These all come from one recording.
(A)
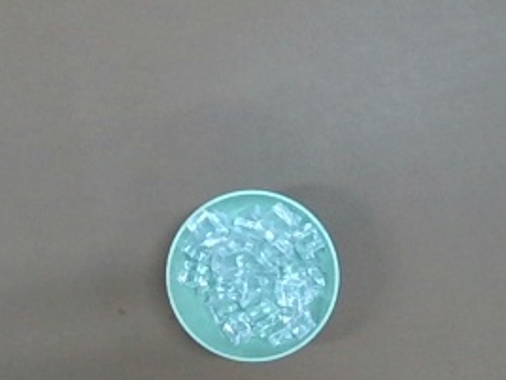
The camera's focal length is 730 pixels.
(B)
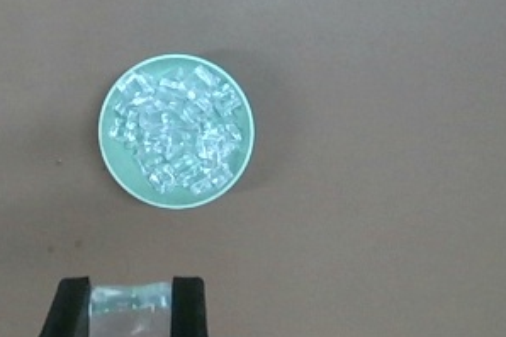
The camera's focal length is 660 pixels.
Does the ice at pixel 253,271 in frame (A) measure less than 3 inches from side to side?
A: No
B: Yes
A
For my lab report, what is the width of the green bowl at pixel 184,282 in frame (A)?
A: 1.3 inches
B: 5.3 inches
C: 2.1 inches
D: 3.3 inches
B
